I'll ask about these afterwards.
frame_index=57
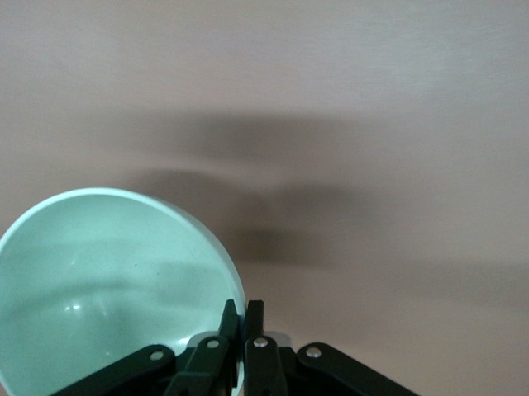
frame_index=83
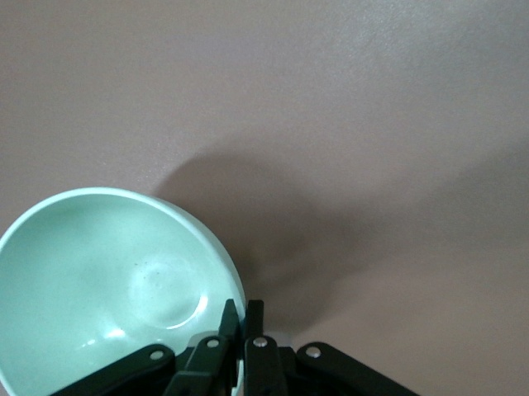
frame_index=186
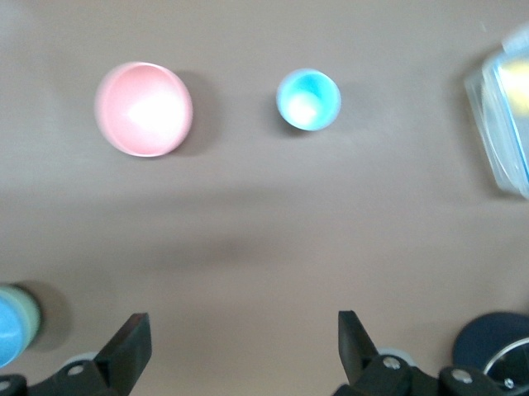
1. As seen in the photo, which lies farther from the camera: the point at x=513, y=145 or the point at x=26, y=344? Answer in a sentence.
My answer is the point at x=26, y=344.
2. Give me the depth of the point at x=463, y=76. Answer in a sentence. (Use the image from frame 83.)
It's about 16.7 centimeters away.
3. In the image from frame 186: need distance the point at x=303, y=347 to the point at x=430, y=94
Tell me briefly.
approx 46.2 centimeters
